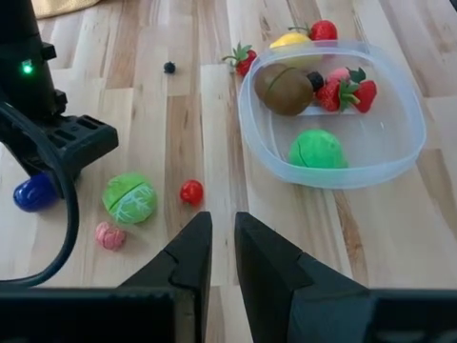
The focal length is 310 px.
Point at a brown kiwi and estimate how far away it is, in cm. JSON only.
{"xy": [286, 89], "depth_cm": 33.3}
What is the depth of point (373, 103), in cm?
35.9
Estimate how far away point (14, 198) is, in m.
0.31
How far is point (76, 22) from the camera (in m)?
0.46
